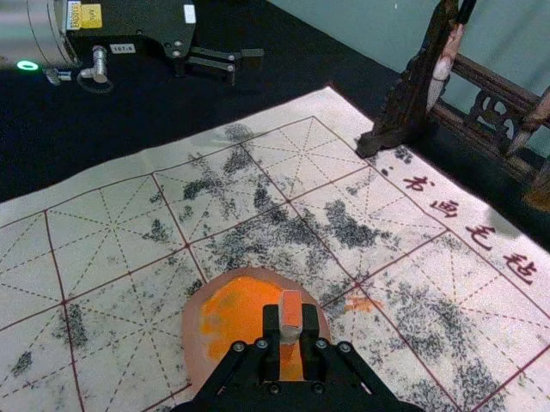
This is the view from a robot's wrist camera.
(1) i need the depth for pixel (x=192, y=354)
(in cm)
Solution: It's roughly 21.2 centimeters from the lens.
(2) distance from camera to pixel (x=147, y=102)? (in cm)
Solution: The camera is 41.5 centimeters from pixel (x=147, y=102).
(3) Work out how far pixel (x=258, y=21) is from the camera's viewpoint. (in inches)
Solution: About 22.8 inches from the camera.
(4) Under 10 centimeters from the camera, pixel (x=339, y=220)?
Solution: no
